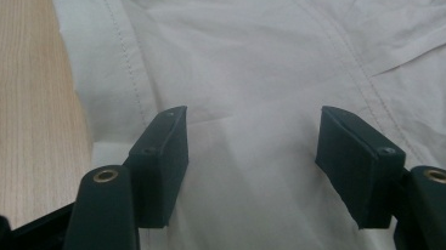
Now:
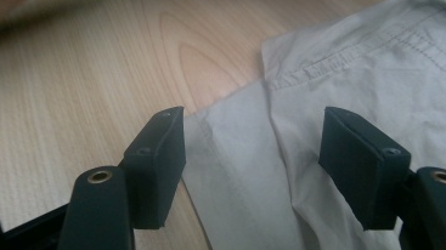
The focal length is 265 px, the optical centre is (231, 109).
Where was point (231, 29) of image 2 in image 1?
out of view
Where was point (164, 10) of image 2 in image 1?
out of view
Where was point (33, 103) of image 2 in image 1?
out of view
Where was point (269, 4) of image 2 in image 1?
out of view
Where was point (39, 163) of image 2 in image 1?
out of view
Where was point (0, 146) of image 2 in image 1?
out of view
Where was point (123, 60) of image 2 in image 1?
out of view
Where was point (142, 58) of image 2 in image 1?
out of view
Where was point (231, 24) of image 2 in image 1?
out of view
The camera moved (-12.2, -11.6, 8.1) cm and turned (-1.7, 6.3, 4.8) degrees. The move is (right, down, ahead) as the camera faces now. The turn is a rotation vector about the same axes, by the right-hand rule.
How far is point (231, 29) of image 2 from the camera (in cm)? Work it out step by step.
In image 1: out of view, so can't triangulate
Depth by eye ≈ 14.6 cm
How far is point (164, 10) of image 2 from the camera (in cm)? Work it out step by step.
In image 1: out of view, so can't triangulate
Depth by eye ≈ 15.3 cm
